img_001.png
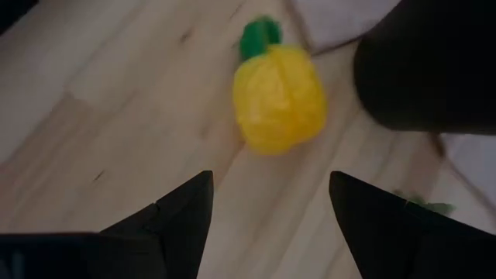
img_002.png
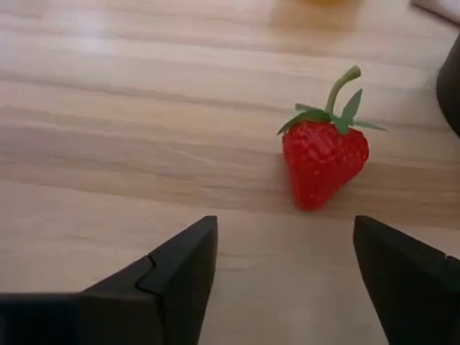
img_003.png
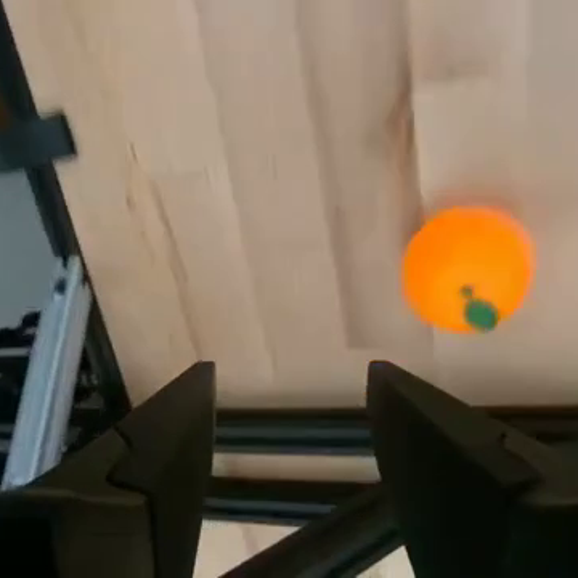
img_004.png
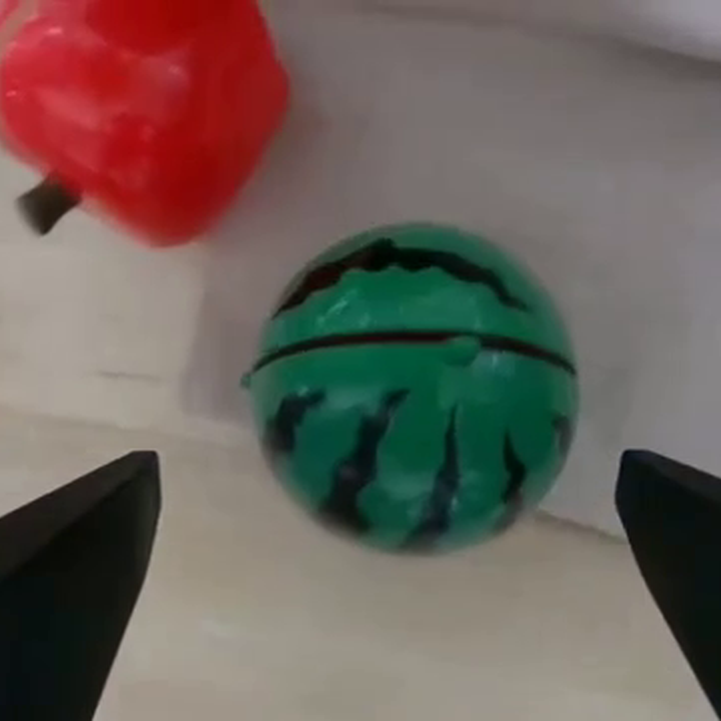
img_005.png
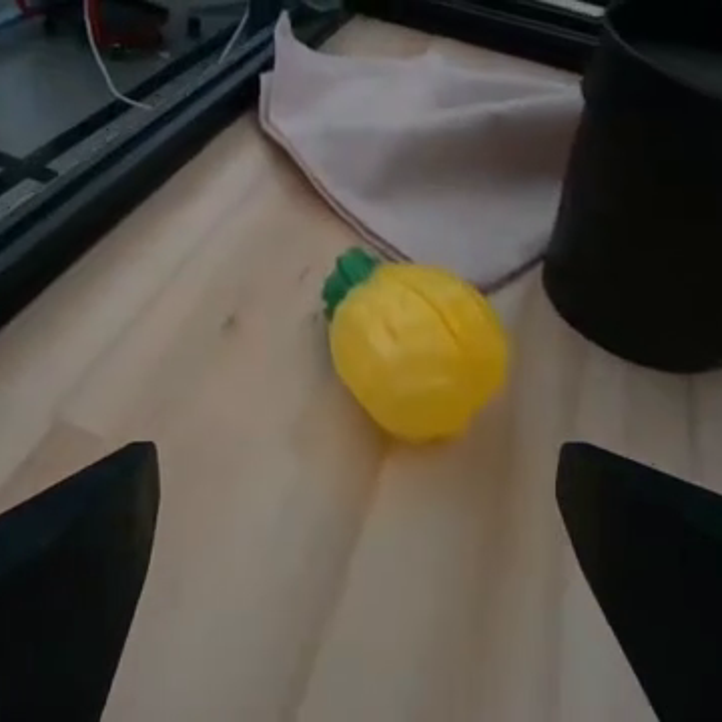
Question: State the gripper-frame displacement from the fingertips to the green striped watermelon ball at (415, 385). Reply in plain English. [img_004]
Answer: 0.0 in right, 0.7 in up and 0.0 in back from the fingertips.

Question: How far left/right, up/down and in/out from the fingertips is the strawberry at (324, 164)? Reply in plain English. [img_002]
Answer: I'd say 0.5 in right, 0.8 in up and 0.4 in forward.

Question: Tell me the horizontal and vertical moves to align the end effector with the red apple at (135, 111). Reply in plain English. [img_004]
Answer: Approximately 1.9 in left and 2.3 in up.

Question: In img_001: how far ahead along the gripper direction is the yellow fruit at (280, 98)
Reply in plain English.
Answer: 0.8 in along the approach axis.

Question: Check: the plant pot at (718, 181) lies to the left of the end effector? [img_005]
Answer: no

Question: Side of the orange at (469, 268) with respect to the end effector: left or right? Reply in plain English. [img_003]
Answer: I'd say right.

